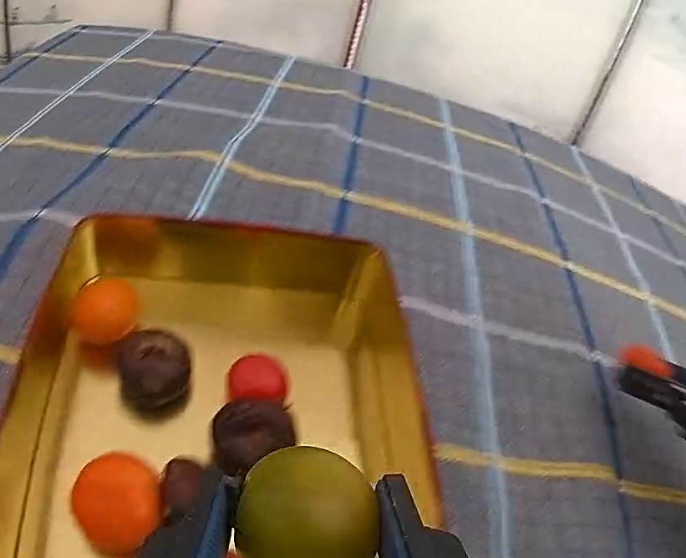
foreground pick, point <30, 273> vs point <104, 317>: point <104, 317>
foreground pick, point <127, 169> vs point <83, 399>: point <83, 399>
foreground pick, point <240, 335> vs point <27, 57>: point <240, 335>
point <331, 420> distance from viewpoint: 26.0 cm
